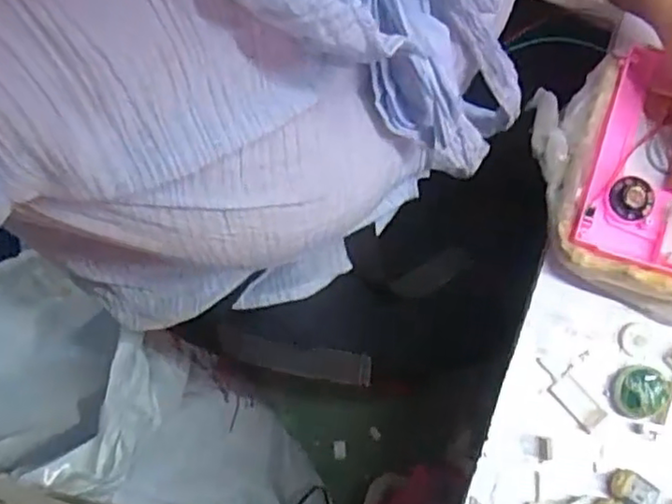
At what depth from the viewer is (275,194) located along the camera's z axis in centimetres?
28.5

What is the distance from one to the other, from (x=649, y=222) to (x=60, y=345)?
0.764 metres

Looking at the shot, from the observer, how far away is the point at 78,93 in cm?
21.7

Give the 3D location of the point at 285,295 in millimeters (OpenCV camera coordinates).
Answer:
(-32, 34, 458)

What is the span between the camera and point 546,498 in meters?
0.386

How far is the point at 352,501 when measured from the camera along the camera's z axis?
101.3cm

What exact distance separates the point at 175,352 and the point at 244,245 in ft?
1.701

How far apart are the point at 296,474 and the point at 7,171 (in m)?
0.832

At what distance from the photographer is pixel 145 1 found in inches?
8.25

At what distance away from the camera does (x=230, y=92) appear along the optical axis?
24.3 cm

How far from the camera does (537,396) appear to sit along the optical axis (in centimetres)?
40.5

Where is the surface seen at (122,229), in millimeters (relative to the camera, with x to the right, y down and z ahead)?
(-89, -6, 294)

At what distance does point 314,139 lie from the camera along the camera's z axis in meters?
0.280

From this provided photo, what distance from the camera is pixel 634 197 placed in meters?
0.389

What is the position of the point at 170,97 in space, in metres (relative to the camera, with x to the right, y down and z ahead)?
(-0.053, -0.048, 0.234)
